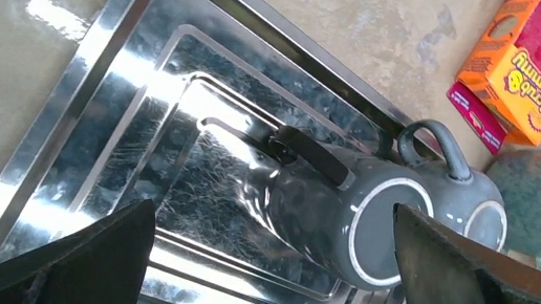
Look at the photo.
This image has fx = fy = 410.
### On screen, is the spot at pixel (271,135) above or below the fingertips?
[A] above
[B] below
A

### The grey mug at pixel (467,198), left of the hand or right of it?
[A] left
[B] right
B

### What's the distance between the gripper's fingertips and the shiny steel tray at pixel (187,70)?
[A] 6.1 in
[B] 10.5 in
A

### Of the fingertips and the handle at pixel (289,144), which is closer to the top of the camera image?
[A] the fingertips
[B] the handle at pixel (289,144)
B

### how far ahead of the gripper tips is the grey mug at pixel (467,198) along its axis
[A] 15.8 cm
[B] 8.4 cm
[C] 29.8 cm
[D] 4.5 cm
B

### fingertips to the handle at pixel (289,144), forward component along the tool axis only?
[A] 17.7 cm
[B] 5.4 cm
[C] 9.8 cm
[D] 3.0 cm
C

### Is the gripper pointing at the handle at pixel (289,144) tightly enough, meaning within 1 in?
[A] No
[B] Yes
A

